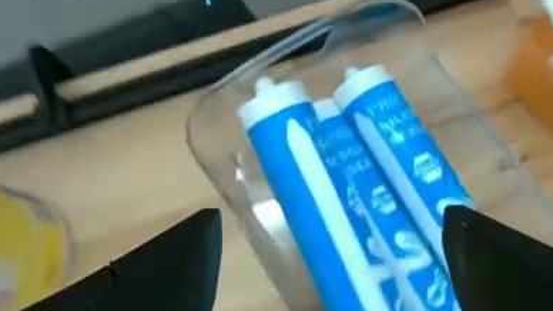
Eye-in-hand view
Operator: Tell me the distance from the viewpoint to the spot at pixel column 127, row 64. Roughly is fine. Don't use digits.
Robot: forty centimetres
Operator: Tell me the distance from the viewpoint to the spot at pixel column 388, row 293. Roughly is fine. Don't use digits.
Robot: twenty-eight centimetres
Operator: Tell me the distance from the viewpoint to the spot at pixel column 161, row 170. Roughly is fine. Don't use digits.
Robot: thirty-nine centimetres
